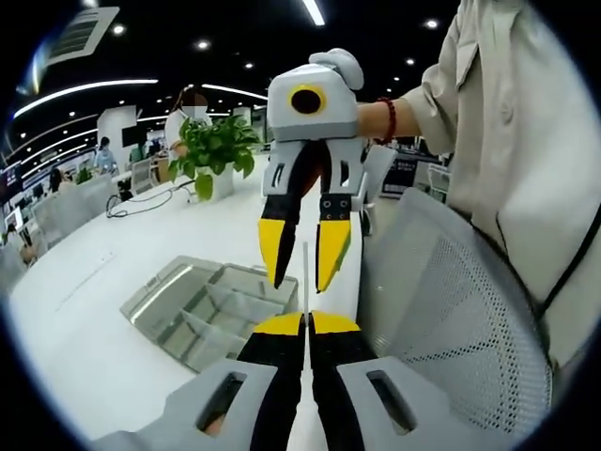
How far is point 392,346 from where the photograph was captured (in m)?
0.175

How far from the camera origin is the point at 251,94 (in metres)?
4.577

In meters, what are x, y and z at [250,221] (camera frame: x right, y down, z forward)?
(-0.145, -0.010, 0.512)

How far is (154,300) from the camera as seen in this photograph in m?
0.214

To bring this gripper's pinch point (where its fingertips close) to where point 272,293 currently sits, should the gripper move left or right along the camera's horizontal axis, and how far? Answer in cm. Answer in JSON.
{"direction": "left", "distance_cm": 4.9}

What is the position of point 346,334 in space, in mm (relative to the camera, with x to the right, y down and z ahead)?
(19, 50, 80)

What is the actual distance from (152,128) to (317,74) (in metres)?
6.358

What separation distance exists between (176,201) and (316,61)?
0.769m

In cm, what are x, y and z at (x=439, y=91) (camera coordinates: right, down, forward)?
(19.2, -19.1, 18.5)

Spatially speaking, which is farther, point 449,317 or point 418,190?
point 418,190

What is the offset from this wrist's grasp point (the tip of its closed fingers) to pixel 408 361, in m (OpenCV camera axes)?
(0.098, 0.075, 0.024)

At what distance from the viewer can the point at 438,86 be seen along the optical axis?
18.5 centimetres

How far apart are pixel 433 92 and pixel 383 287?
29.9 centimetres

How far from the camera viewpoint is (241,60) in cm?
310.5

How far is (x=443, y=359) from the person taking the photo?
107 mm

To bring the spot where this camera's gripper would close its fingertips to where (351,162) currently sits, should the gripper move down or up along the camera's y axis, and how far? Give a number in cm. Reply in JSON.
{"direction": "up", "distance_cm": 10.9}

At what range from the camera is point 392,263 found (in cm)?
26.1

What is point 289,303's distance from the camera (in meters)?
0.215

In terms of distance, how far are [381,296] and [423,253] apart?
3.27 inches

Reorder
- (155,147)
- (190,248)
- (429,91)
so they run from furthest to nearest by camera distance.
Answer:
(155,147)
(190,248)
(429,91)

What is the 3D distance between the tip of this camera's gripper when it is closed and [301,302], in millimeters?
165

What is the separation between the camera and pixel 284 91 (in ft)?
0.410

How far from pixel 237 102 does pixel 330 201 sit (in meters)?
5.999

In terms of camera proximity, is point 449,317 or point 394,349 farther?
point 394,349

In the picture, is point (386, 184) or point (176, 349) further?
point (386, 184)

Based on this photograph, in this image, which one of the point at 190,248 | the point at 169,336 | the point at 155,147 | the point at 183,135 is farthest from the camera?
the point at 155,147

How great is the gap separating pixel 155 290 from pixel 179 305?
68mm
